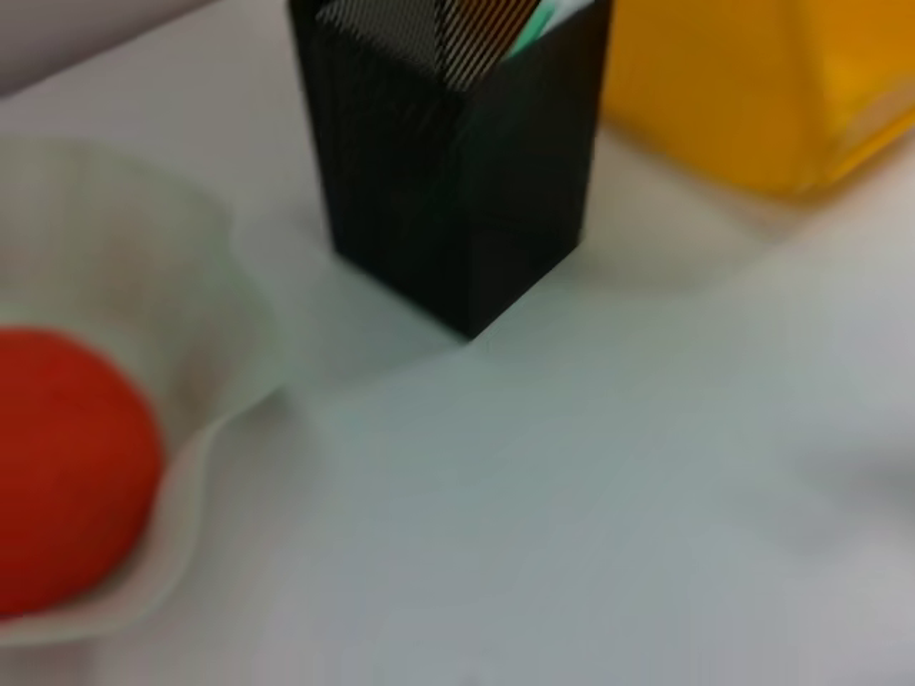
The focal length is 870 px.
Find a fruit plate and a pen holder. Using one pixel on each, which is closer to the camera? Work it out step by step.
Fruit plate: pixel (202, 372), depth: about 28.0 cm
Pen holder: pixel (451, 150), depth: about 25.0 cm
Comparison: 25.0 < 28.0
Closer: pen holder
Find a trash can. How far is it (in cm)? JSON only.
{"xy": [758, 79], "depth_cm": 31.4}
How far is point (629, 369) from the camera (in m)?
0.306
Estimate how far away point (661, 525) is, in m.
0.267
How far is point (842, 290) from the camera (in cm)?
32.9
